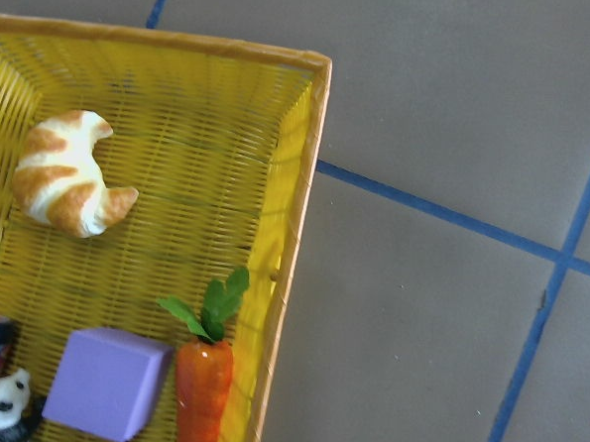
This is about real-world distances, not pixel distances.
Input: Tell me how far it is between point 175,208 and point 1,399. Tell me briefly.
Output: Estimated: 18.6 centimeters.
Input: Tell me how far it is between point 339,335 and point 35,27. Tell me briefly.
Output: Estimated: 33.2 centimeters.
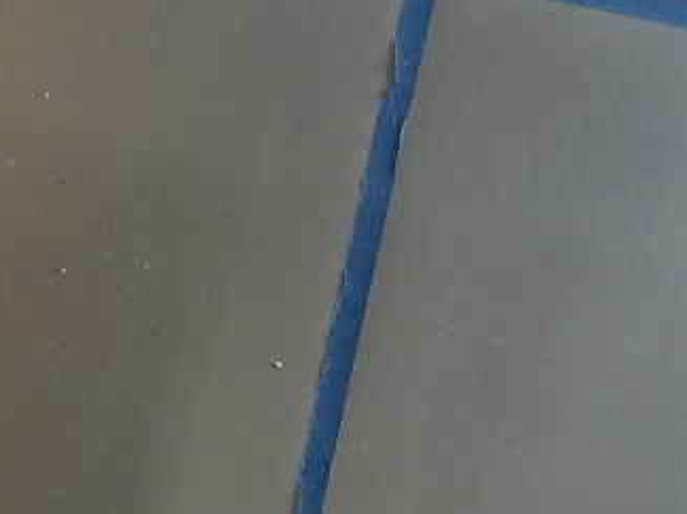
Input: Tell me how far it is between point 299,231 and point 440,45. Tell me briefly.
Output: Estimated: 7.6 centimeters.
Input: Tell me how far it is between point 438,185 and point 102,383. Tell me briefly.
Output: Estimated: 12.9 centimeters.
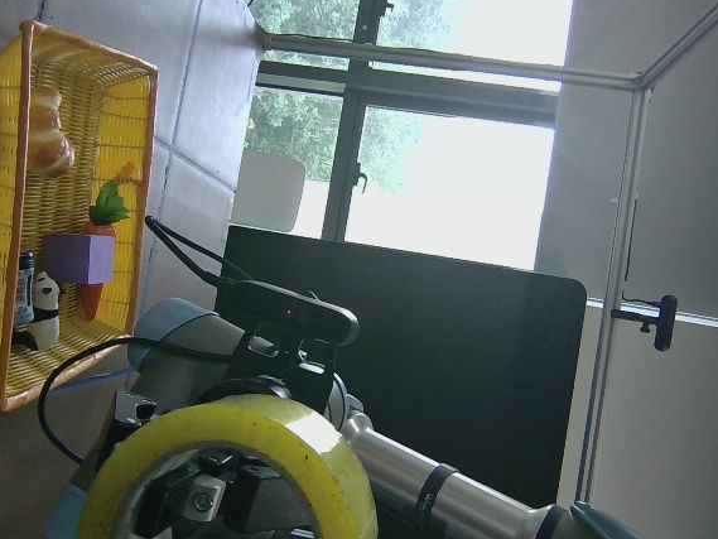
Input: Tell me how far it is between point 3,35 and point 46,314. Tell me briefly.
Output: Estimated: 30.1 centimeters.
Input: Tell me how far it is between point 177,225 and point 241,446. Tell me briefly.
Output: Estimated: 96.4 centimeters.
